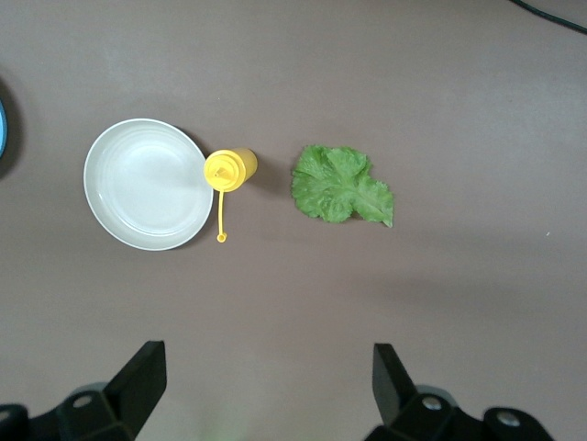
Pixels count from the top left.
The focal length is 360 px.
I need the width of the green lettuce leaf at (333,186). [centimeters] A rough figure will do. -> 14
